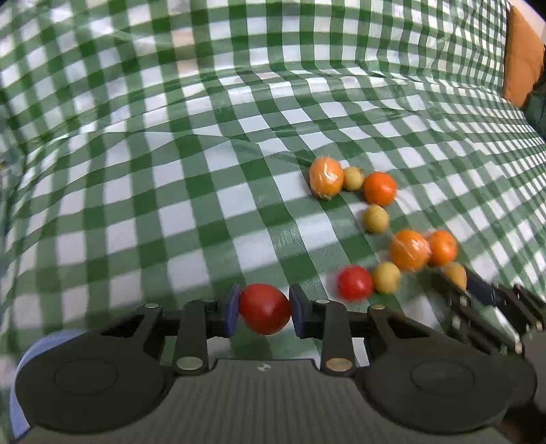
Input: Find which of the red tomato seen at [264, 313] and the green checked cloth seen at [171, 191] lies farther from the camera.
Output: the green checked cloth
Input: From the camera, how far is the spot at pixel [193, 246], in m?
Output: 0.223m
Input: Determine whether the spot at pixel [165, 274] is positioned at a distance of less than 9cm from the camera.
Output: no
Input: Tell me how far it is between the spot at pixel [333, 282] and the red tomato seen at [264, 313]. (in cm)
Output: 10.0cm
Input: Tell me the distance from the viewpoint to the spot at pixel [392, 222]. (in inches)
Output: 9.6in
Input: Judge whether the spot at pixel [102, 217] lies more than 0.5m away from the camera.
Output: no
